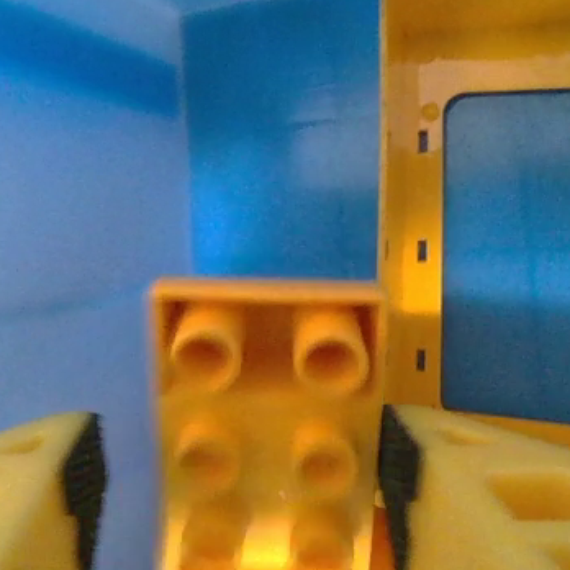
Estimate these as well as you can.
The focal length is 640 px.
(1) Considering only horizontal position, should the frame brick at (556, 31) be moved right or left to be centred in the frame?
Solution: Left
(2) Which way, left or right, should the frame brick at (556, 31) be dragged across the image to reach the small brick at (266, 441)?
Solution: Left
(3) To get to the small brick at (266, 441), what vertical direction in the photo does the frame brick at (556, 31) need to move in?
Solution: Down
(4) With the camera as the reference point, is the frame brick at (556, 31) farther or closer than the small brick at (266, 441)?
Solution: Farther
